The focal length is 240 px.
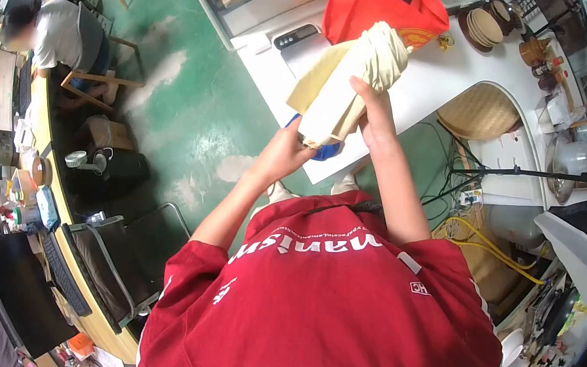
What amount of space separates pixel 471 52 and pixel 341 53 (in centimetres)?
66.6

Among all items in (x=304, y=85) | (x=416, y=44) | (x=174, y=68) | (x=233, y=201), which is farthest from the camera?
(x=174, y=68)

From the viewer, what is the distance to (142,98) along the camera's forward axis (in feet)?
4.23

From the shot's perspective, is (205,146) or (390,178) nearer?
(390,178)

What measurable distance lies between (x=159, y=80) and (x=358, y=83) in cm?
145.5

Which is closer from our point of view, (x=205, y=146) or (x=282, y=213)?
(x=282, y=213)

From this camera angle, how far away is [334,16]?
0.49 metres

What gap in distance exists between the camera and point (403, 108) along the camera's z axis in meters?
0.61

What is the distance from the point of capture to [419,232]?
34.3 cm

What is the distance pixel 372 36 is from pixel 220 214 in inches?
13.60

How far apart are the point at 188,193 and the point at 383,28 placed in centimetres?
131.1

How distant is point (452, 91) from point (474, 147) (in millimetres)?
730

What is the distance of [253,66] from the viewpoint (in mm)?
596

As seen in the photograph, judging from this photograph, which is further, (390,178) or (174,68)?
(174,68)

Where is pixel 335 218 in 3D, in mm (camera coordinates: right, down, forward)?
(72, 60, 409)

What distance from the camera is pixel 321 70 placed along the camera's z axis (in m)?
0.32

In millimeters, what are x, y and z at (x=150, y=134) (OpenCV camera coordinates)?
(-895, -291, 1303)

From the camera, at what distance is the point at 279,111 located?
594 mm

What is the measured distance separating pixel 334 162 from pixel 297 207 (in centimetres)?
20.4

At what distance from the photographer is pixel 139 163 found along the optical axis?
1.25 metres

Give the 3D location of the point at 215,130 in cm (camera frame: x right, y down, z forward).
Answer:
(-44.9, -30.1, 130.7)

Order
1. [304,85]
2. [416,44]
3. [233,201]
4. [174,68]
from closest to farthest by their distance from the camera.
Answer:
[304,85]
[233,201]
[416,44]
[174,68]

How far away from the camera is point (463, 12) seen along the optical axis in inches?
20.64
